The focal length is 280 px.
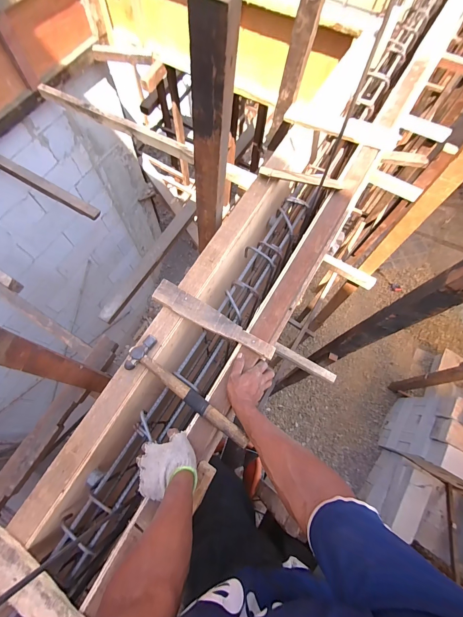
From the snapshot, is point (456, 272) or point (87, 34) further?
point (87, 34)

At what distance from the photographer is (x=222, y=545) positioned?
510 mm

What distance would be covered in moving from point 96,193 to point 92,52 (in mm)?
852

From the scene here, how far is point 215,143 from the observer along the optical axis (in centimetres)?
60.0

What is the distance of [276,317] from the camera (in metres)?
0.685

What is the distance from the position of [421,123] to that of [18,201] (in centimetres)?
250.7

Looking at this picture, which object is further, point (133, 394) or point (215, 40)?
point (133, 394)

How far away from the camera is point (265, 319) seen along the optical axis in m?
0.685

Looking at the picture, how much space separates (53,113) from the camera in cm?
163.8

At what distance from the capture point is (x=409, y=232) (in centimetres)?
116.0

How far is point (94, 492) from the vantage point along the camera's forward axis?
56.8cm

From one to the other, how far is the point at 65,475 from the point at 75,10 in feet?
7.096

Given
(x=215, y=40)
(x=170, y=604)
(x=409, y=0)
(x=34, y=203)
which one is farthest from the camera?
(x=34, y=203)

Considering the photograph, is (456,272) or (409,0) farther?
(409,0)

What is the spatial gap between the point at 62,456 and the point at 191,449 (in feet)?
0.957

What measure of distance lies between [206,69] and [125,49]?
1.725 metres

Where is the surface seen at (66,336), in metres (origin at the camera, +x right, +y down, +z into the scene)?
(-0.638, 0.115, 1.022)

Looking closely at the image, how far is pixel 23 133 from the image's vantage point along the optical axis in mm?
1547

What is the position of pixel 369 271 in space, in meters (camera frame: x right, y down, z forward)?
(0.675, -0.168, 1.429)

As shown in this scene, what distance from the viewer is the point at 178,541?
35.7 cm

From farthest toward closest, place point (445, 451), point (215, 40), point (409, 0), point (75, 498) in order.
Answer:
point (445, 451) > point (409, 0) > point (75, 498) > point (215, 40)

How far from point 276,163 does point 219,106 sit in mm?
406

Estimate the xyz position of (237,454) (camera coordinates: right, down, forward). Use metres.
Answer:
(0.016, 0.525, 0.951)
